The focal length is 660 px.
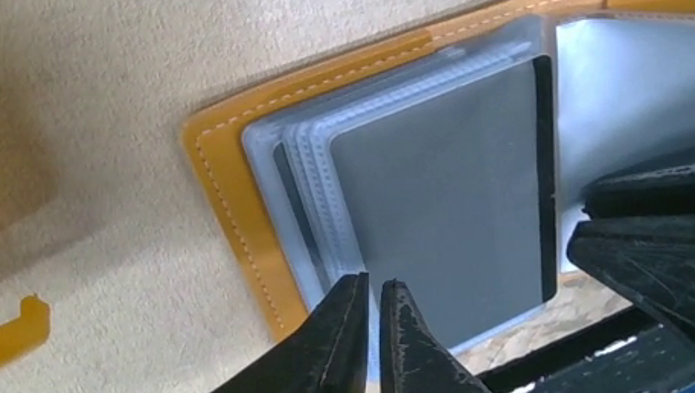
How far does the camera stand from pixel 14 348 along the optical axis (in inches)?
4.42

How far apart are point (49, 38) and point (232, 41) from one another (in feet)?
0.108

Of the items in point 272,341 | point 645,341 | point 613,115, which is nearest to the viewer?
point 613,115

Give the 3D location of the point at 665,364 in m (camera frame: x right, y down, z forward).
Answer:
(0.136, 0.072, 0.269)

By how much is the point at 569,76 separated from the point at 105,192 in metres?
0.109

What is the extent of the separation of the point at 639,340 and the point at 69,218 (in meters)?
0.211

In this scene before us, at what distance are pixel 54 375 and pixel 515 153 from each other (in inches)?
5.02

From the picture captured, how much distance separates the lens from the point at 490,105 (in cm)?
14.7

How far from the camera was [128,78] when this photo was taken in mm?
132

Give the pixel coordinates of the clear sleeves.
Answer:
(683,87)

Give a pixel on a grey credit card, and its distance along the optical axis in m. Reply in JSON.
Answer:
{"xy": [439, 201], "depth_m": 0.158}

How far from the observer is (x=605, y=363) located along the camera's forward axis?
252 mm

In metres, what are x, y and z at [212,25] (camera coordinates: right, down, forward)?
(-0.026, -0.034, 0.131)

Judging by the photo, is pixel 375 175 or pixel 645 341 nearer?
pixel 375 175

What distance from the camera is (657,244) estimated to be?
151 mm

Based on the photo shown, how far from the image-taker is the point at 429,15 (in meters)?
0.144

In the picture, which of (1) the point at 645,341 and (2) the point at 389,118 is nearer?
(2) the point at 389,118

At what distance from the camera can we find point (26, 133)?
13.3 centimetres

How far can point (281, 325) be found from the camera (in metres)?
0.179
